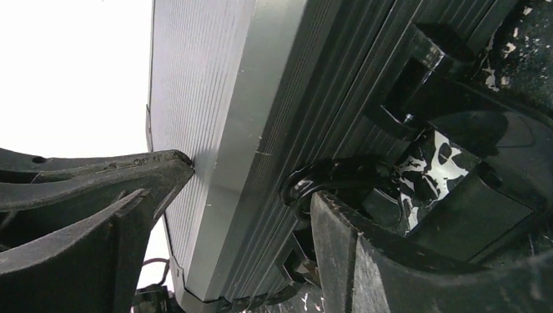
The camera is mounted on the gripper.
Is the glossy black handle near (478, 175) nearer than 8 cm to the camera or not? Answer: Nope
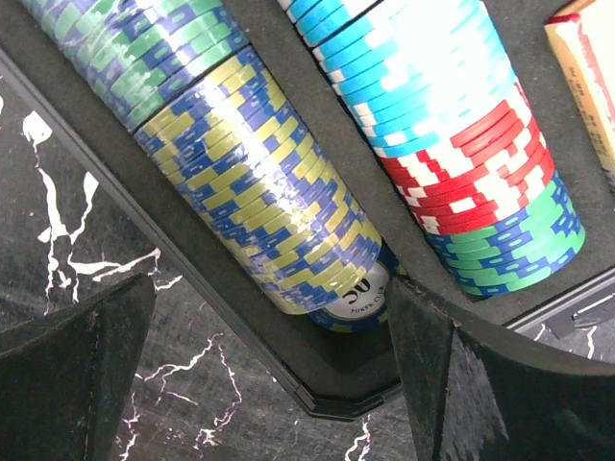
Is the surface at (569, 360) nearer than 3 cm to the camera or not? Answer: Nope
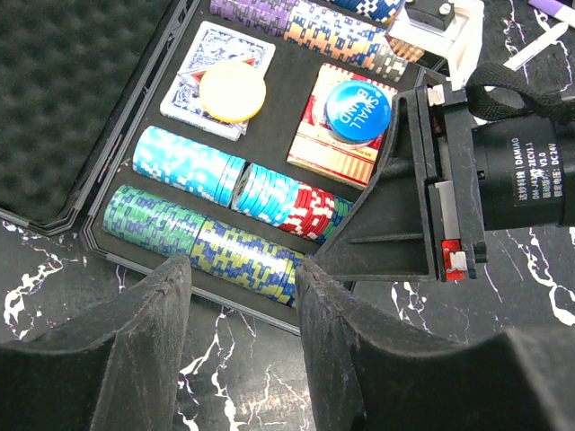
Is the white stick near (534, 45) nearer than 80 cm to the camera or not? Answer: Yep
